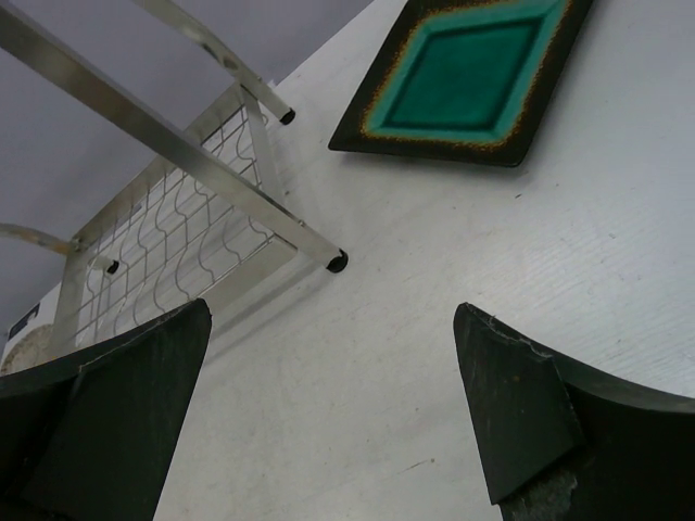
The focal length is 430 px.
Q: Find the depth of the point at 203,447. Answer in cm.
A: 40.7 centimetres
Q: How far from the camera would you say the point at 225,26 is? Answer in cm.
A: 57.6 centimetres
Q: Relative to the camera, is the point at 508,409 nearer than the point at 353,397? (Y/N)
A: Y
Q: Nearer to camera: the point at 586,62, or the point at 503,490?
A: The point at 503,490
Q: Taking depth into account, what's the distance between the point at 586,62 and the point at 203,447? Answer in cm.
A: 47.8 centimetres
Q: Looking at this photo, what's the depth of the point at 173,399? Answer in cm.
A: 12.1 centimetres
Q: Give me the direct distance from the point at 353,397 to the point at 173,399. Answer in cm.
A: 23.1 centimetres
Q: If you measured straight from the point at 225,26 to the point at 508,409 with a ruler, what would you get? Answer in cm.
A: 63.2 centimetres
